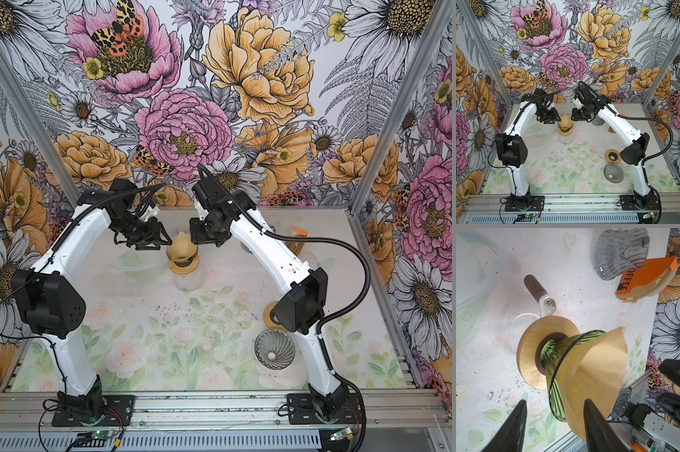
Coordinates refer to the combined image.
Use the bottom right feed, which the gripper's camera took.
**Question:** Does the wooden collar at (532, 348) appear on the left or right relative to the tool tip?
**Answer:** Left.

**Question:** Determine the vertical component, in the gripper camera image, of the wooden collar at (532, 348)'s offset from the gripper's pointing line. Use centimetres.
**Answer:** 0.6 centimeters up.

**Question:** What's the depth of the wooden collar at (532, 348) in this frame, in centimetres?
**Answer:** Approximately 15.5 centimeters.

